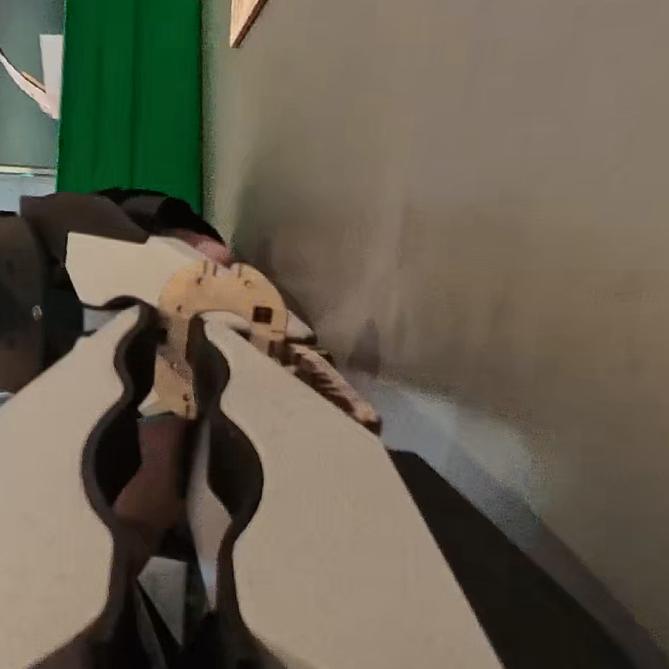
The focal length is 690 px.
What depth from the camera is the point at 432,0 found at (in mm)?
147

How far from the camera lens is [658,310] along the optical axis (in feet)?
0.281

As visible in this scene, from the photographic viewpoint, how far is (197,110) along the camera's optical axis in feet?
1.686

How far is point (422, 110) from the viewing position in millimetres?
149

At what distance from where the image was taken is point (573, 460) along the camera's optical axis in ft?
0.317

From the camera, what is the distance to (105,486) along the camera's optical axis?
9.2 cm

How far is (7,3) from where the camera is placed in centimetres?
350.6

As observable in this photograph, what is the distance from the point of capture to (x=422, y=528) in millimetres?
86

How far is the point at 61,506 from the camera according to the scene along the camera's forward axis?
79 mm

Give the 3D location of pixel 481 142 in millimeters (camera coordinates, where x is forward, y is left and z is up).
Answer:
(126, -21, 31)
